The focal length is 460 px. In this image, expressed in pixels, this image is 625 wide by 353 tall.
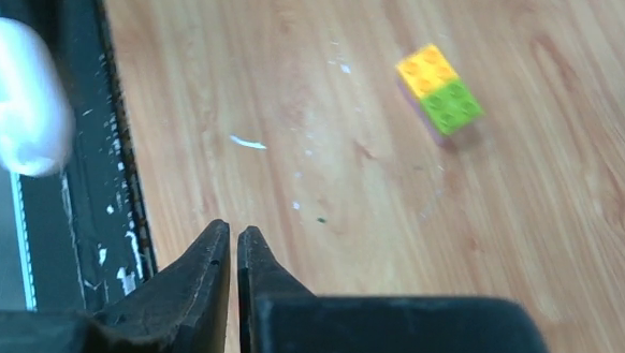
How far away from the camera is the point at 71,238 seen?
0.42 m

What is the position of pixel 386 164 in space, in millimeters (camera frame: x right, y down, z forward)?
(58, -10, 388)

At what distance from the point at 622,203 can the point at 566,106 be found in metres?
0.08

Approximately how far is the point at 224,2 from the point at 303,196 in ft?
0.67

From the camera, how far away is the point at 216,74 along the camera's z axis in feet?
1.39

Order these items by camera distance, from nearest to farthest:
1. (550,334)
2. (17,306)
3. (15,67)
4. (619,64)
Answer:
(15,67)
(550,334)
(619,64)
(17,306)

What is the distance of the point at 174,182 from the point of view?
0.41 m

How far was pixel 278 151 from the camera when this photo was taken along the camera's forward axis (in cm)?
40.3

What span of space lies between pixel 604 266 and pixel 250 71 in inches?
12.37

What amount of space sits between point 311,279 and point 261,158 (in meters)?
0.11

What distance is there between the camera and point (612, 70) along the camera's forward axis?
0.37 m

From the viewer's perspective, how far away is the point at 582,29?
0.38m

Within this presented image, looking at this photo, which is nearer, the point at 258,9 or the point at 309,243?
the point at 309,243

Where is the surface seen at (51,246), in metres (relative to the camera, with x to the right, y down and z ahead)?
(-0.255, 0.068, 0.419)

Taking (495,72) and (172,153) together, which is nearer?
(495,72)

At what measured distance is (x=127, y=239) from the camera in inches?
16.22

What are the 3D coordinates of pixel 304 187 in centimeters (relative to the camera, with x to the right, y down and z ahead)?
(-0.8, 0.9, 39.5)

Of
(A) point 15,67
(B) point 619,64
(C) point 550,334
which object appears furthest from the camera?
(B) point 619,64

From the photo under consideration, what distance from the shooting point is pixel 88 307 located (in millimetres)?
404

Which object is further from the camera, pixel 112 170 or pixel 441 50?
pixel 112 170

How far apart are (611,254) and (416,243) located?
0.431 ft

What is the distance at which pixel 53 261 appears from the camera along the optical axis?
0.42m

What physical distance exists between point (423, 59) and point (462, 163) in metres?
0.09
